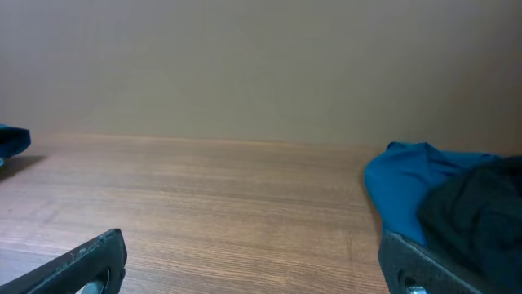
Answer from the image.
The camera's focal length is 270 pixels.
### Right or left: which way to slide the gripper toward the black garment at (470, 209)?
right

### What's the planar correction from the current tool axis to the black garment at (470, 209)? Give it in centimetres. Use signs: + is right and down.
[24.3, 12.1]

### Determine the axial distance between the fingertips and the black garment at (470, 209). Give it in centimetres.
17.5

